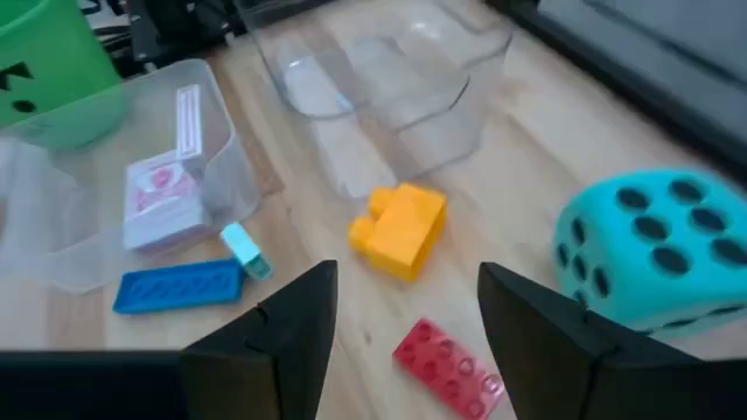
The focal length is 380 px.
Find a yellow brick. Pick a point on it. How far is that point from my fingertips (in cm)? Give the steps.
Where the fingertips would meet: at (410, 275), depth ≈ 10.9 cm
Yellow brick: at (399, 228), depth ≈ 27.7 cm
Ahead = object depth - fingertip depth = 27.7 - 10.9 = 16.8 cm
Right of the fingertips ≈ 0.9 cm
Down from the fingertips ≈ -0.6 cm
Distance = √(ahead² + right² + down²) = √(16.8² + 0.9² + (-0.6)²) = 16.8 cm
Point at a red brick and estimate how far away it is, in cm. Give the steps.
Location: (449, 364)
Edge pixels: (433, 394), (467, 351)
Size in the image = √((467 - 433)² + (394 - 351)²) = 55 px
Real size ≈ 3.2 cm
Distance = focal length × real size / size in the image = 380 × 3.2 / 55 = 22.1 cm
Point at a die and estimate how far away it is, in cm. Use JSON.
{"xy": [636, 250], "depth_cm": 19.2}
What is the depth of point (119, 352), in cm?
3.6
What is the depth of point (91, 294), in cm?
31.2
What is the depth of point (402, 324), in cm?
26.7
